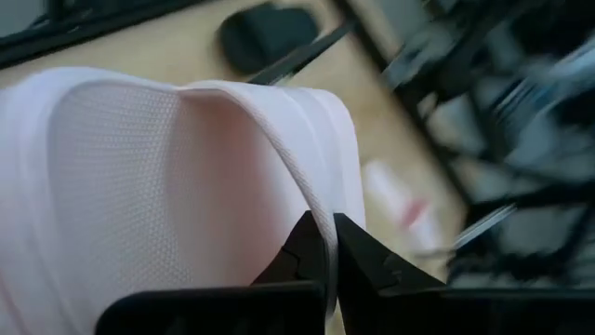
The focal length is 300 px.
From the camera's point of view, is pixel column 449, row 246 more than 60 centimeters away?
Yes

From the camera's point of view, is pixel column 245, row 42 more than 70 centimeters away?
No

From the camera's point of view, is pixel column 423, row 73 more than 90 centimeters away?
No

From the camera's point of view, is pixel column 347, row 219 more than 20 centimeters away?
No

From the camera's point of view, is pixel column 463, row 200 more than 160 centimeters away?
No

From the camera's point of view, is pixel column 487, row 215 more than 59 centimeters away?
Yes

